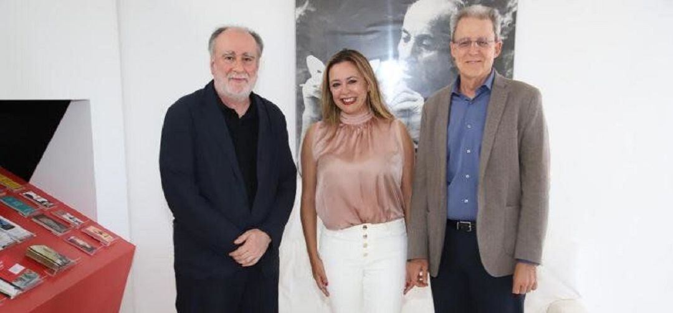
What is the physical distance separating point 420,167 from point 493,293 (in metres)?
0.53

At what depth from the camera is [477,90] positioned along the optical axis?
1522 mm

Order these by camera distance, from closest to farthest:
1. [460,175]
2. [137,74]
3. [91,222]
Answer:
[460,175]
[91,222]
[137,74]

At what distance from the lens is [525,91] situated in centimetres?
143

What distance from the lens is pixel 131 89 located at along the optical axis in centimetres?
261

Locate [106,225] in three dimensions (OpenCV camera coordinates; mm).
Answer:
(-1311, 395, 2389)

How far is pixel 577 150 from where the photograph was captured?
8.35 feet

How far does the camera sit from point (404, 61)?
253 cm

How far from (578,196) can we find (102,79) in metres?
2.90

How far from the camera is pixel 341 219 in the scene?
1721mm

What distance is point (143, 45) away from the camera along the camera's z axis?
8.43 ft

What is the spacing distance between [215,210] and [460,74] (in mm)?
1068

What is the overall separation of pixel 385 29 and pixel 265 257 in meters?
1.53

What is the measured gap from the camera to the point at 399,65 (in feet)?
8.33

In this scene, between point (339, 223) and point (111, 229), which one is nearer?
point (339, 223)

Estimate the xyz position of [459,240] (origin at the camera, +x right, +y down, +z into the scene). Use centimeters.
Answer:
(45, 31, 154)

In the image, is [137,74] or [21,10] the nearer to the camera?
[21,10]

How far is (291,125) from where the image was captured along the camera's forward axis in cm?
265

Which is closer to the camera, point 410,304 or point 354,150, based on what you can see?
point 354,150

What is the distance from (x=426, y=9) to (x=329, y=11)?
1.87ft

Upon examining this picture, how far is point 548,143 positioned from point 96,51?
2.28 meters

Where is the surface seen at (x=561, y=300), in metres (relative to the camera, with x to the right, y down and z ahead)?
(1.18, 0.76, 2.20)

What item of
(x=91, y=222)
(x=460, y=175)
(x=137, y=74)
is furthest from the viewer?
(x=137, y=74)
